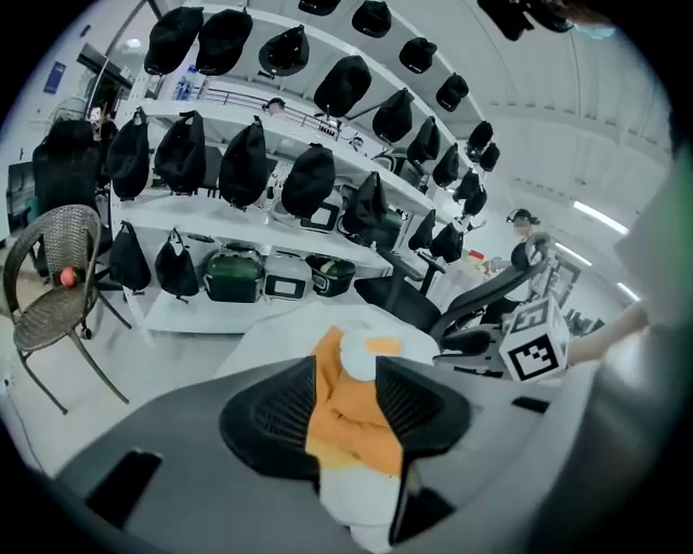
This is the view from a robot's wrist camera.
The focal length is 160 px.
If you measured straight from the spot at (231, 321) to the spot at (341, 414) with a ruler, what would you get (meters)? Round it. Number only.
0.65
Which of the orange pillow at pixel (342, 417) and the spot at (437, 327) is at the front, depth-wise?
orange pillow at pixel (342, 417)
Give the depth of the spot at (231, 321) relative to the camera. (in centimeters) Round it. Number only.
69
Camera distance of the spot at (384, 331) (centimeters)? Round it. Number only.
67
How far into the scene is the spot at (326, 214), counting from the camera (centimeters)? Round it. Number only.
83
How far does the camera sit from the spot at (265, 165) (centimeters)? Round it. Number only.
40
